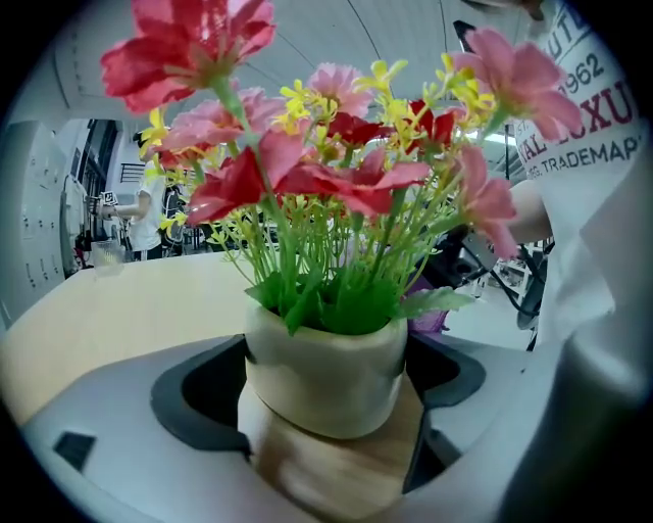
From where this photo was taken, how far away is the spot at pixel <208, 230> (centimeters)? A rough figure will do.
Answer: 169
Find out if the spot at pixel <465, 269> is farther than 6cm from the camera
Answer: Yes.
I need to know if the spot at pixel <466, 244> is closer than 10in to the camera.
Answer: Yes.
